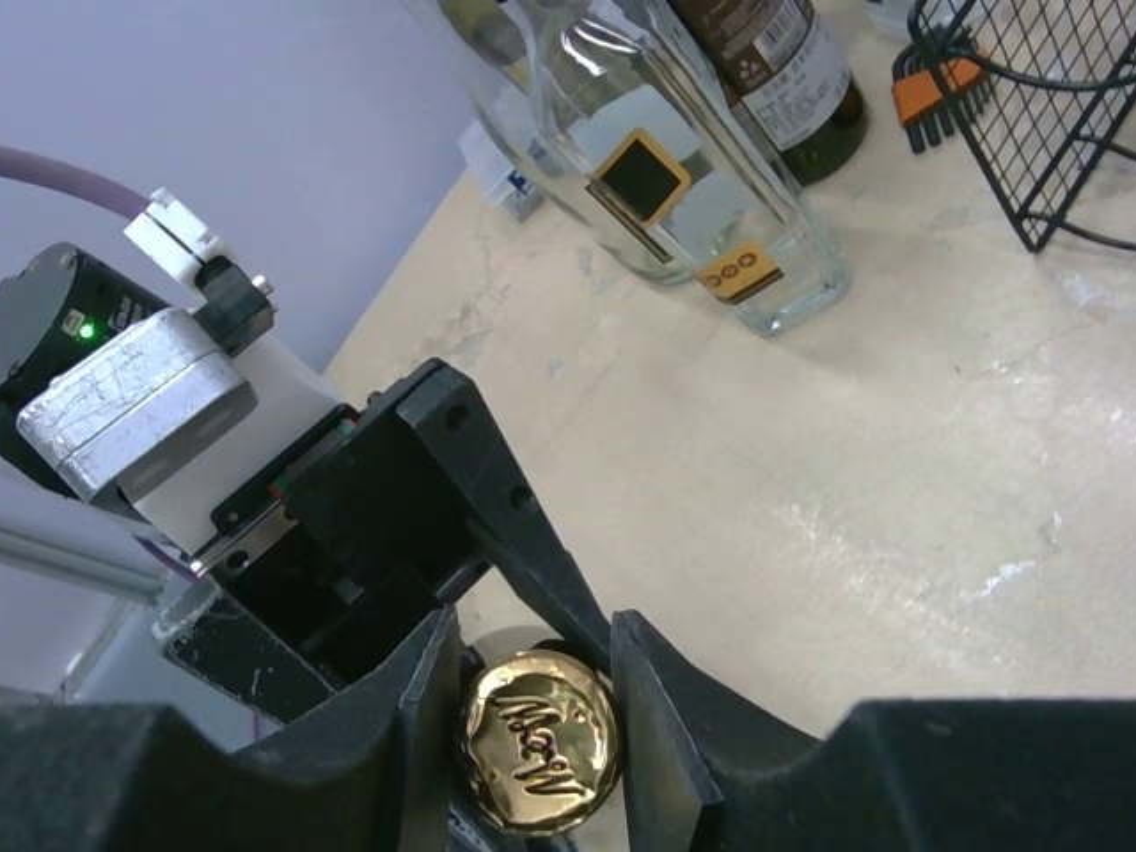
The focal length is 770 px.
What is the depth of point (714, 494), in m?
0.427
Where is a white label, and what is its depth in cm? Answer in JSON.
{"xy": [794, 102], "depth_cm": 42.0}
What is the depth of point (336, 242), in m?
0.816
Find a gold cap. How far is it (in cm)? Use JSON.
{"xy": [538, 714], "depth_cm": 11.8}
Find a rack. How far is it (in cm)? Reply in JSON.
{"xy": [1071, 54], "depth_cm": 38.7}
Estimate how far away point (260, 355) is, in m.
0.199
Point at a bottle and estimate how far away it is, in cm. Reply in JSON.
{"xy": [632, 116], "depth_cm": 32.3}
